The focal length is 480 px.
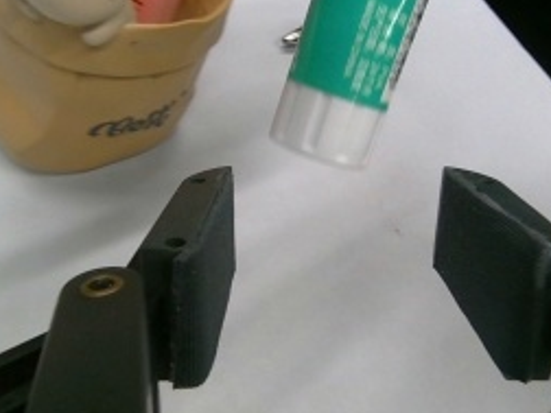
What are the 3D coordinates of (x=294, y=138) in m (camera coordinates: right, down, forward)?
(0.004, -0.015, 0.104)

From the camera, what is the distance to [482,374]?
0.760 ft

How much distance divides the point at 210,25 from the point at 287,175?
3.80 inches

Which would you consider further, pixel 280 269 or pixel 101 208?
pixel 280 269

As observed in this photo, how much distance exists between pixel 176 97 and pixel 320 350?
4.69 inches

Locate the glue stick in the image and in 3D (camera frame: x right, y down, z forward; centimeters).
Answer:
[364,42], at (1.9, -3.4, 9.8)

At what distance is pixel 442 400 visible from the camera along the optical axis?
0.215 m

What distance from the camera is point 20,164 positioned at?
18.6 cm

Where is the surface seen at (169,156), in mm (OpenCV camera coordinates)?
(-47, -23, 216)

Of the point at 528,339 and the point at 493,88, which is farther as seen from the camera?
the point at 493,88

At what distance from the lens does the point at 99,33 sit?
13.1cm

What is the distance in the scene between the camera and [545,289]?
0.076 metres

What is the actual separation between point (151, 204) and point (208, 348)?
0.129 m

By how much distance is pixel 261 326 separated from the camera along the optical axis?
0.196 m

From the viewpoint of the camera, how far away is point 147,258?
74 millimetres

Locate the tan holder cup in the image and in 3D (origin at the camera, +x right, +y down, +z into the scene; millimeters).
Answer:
[75, 79], at (-60, -38, 146)

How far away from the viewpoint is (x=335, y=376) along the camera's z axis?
0.199 metres

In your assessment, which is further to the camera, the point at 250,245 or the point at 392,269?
the point at 392,269

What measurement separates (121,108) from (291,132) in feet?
0.273
